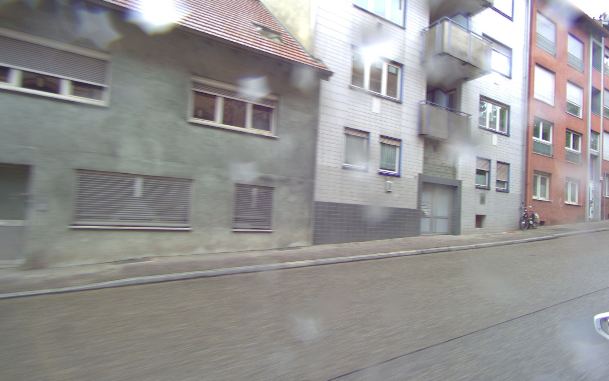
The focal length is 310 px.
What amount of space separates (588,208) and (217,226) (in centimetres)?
2393

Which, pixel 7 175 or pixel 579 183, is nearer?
pixel 7 175

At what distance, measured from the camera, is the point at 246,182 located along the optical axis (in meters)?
8.73

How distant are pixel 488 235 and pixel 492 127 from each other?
5.32 m

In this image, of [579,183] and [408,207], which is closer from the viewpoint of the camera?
[408,207]

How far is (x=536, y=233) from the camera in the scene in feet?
43.8

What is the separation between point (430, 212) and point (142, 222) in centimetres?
1061

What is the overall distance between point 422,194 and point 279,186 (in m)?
6.55

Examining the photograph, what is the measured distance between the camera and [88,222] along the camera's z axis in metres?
7.01

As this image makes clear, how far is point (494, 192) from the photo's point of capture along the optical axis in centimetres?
1477

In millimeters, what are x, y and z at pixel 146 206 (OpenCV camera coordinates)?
(-3901, 317, 7573)

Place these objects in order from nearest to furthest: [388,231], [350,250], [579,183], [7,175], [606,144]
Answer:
[7,175] → [350,250] → [388,231] → [579,183] → [606,144]

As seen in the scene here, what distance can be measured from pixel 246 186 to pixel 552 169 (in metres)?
17.9

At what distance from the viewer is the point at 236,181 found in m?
8.63

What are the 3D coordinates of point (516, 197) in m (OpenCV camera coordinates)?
(10.56, 0.23, 15.72)

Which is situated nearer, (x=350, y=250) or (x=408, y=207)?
(x=350, y=250)

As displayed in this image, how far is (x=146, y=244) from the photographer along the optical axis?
24.5 feet

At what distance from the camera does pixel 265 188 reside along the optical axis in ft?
29.6

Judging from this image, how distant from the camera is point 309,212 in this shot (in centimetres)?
963

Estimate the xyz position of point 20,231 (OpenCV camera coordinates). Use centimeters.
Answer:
(-599, 78, 653)

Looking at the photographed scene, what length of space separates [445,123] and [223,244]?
9806mm

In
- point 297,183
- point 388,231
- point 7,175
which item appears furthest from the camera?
point 388,231

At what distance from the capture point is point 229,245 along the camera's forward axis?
846 cm
